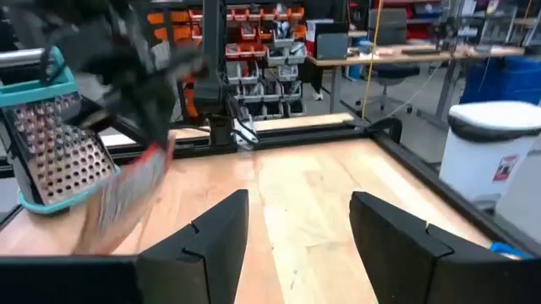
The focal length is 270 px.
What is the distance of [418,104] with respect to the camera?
3376 mm

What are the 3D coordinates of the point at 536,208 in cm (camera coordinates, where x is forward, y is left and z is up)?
(166.1, -162.9, -32.8)

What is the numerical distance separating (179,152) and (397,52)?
2.404 m

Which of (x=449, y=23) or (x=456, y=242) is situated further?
(x=449, y=23)

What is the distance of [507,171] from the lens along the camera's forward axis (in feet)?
4.956

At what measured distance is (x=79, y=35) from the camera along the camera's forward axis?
0.850 feet

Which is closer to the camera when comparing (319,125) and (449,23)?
(319,125)

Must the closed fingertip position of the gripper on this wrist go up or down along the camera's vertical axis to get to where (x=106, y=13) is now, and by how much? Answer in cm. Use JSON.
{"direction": "up", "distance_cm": 17.5}

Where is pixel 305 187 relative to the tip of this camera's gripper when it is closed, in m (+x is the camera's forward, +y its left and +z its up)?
(0.403, -0.053, -0.042)

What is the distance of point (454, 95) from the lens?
2.926m

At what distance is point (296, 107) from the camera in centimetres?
249.1

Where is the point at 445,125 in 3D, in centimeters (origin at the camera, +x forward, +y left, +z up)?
(277.8, -179.1, 30.3)

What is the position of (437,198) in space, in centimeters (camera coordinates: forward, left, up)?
(46.6, -28.6, -7.4)

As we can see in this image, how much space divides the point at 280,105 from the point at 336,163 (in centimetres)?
191.0

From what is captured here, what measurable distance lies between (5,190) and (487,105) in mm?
2064

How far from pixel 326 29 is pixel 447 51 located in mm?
1163

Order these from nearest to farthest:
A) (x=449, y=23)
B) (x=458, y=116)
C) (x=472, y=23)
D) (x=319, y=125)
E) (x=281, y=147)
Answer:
(x=281, y=147), (x=319, y=125), (x=458, y=116), (x=449, y=23), (x=472, y=23)

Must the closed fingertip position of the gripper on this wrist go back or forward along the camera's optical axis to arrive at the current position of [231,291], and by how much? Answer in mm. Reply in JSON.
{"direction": "back", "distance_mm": 29}

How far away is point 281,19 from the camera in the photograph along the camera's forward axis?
2123 millimetres

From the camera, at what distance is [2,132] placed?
1.311ft

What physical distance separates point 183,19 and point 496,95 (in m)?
2.994

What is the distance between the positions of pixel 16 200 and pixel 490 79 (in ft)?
11.090

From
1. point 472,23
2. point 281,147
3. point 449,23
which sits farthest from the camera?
point 472,23

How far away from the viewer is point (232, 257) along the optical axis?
7.9 cm

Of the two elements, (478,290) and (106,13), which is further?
(106,13)

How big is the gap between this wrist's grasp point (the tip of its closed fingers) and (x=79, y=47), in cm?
27.5

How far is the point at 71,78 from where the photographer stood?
448 mm
